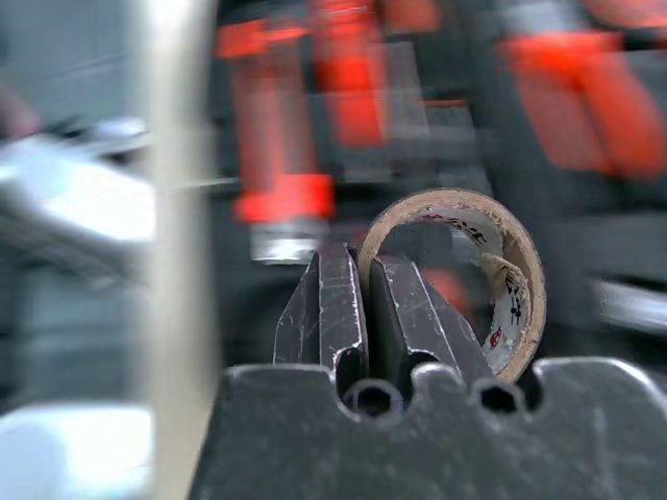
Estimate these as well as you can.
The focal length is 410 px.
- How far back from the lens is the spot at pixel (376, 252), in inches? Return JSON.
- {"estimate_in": 3.5}
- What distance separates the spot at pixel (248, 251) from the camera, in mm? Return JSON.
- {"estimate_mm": 173}
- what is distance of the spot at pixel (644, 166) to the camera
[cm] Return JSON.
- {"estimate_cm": 19.1}
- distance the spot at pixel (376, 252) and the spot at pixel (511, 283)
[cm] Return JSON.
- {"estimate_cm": 3.5}
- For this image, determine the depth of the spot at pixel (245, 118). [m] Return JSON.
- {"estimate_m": 0.196}
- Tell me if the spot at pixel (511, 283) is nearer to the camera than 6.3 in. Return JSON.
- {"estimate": true}
